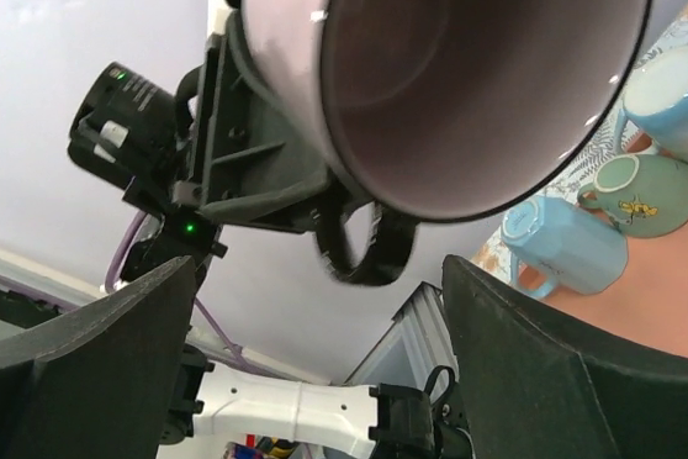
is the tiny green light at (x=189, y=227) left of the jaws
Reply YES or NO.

YES

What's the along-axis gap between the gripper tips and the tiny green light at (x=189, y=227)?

116 mm

